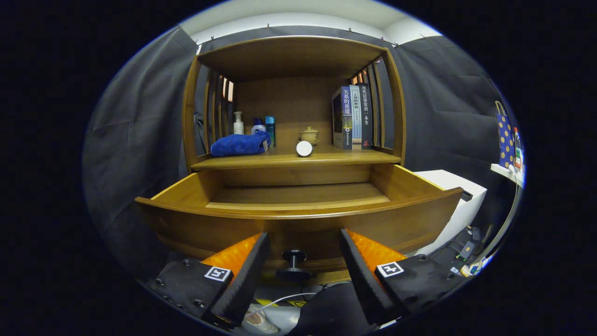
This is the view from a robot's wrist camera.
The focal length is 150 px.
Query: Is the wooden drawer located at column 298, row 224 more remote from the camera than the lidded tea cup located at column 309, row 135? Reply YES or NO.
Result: NO
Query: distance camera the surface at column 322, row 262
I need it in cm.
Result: 16.1 centimetres
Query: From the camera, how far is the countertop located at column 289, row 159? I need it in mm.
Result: 348 millimetres
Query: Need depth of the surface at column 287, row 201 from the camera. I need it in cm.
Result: 40.7 centimetres
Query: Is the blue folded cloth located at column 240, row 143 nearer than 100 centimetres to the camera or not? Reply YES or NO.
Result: YES
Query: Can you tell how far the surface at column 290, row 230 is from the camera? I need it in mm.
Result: 144 millimetres
